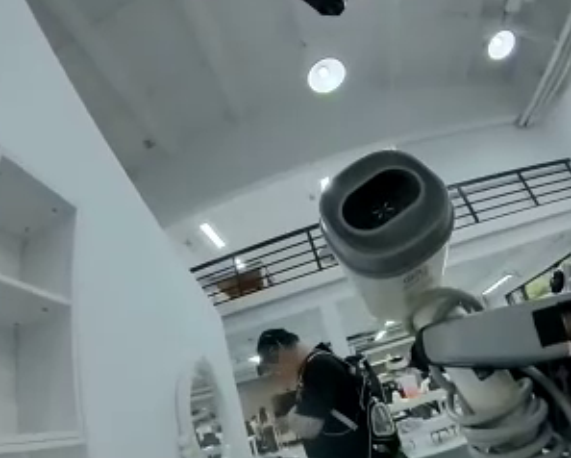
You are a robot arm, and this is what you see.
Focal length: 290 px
Question: Report the depth value at the spot at pixel (470, 216).
Answer: Roughly 4.11 m.

Question: What distance is the spot at pixel (454, 81) from the camera at?
Answer: Roughly 4.74 m.

Question: Roughly how far is the spot at pixel (470, 126) from the spot at pixel (454, 81) in the actual scene?
Answer: Roughly 0.92 m.

Question: The spot at pixel (370, 437) and the spot at pixel (143, 391): distance?
Answer: Roughly 0.99 m.

Question: Could you check if the spot at pixel (370, 437) is closer to the camera than 1.6 m? Answer yes or no.
Answer: Yes.

Question: What's the z-distance of the spot at pixel (212, 152) from the camera?
Answer: Roughly 4.71 m.

Question: Need the closer of the spot at pixel (143, 391) and the spot at pixel (470, 126) to the camera.
Answer: The spot at pixel (143, 391).

